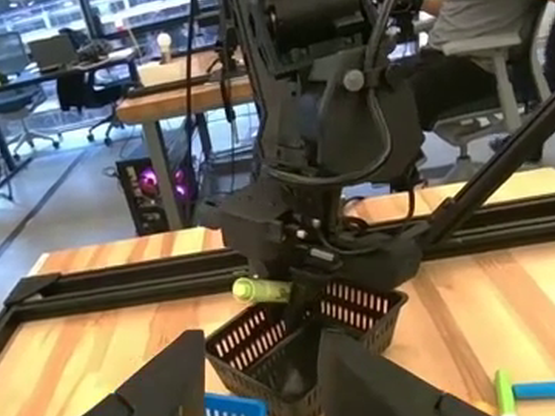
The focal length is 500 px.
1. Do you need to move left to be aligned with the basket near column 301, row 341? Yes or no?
No
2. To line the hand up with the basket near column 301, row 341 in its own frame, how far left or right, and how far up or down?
6.6 cm to the right; 17.1 cm down
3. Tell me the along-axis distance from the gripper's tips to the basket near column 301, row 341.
32.4 cm
